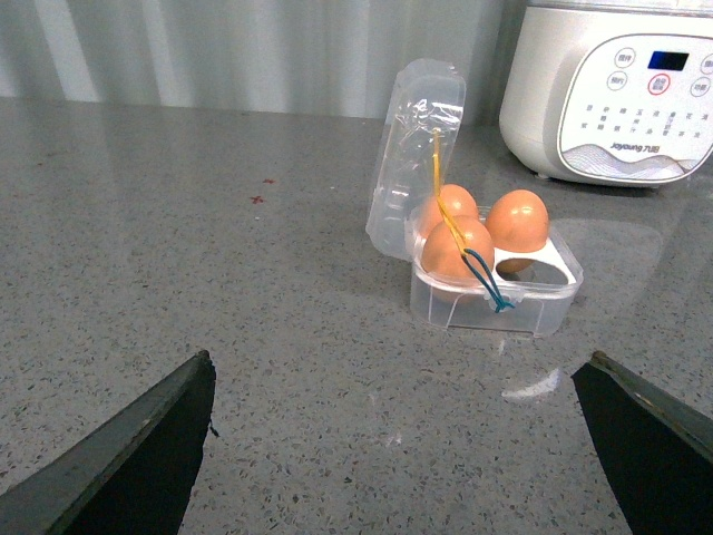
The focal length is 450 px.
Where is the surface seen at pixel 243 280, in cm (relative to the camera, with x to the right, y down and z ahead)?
(-7.6, 0.4, 30.2)

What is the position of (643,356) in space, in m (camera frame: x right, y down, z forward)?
(0.168, 0.048, 0.257)

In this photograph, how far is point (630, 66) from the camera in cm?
39.9

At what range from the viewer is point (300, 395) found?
219 millimetres

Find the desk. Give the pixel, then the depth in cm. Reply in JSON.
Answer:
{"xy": [167, 245], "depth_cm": 33.7}

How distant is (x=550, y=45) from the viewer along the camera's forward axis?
0.436 meters

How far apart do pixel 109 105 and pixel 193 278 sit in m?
0.581

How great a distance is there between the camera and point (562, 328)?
0.275m

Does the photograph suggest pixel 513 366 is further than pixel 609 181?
No

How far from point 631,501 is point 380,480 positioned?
115 millimetres

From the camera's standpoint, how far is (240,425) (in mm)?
203

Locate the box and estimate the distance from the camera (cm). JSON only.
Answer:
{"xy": [466, 311], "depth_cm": 26.0}

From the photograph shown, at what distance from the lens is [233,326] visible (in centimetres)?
26.1

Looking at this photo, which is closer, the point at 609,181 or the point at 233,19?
the point at 609,181

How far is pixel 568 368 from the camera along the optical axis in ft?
0.804

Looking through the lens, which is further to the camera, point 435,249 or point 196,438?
point 435,249

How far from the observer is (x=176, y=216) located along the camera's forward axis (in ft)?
1.241

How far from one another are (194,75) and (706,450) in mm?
782

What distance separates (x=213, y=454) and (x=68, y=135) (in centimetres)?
54.7
